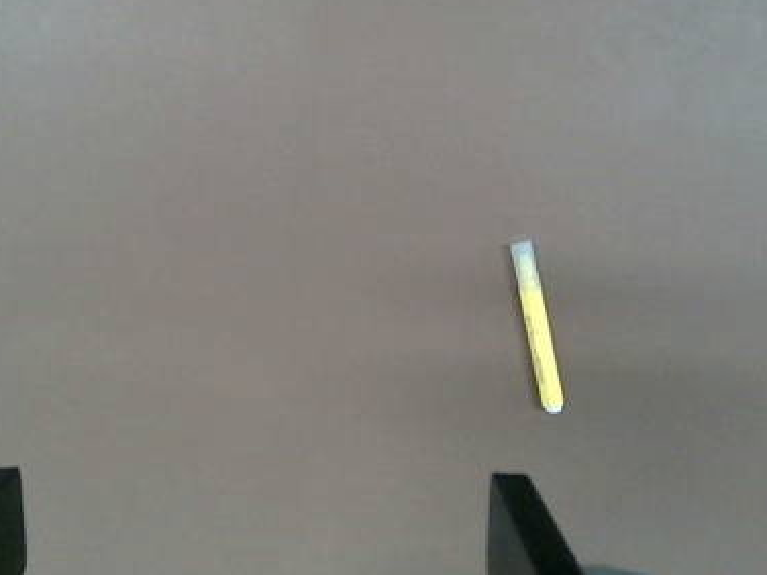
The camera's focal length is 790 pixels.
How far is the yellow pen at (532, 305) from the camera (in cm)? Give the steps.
Actual size ≈ 13.3 cm
Opposite edges: (520, 241), (554, 413)
Size in the image = sqrt((554 - 520)^2 + (413 - 241)^2) = 175 px
Depth = focal length * actual size / size in the image = 790 * 13.3 / 175 = 60.0 cm
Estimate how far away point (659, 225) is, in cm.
57.3
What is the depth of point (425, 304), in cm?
57.8
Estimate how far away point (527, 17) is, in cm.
55.1
